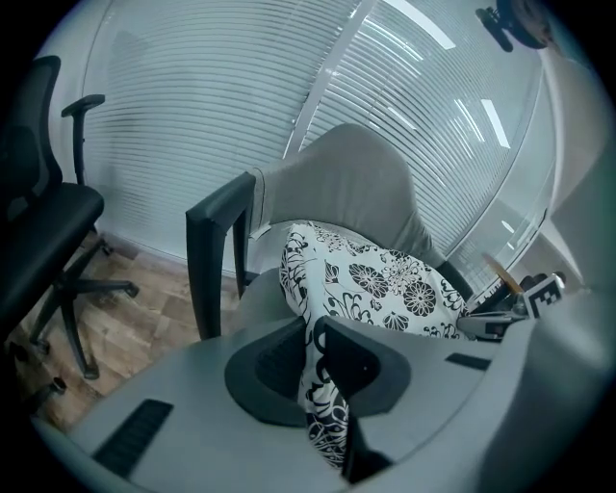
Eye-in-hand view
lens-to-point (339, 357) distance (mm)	75
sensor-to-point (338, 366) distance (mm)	76
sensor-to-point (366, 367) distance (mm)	56
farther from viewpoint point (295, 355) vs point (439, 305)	point (439, 305)
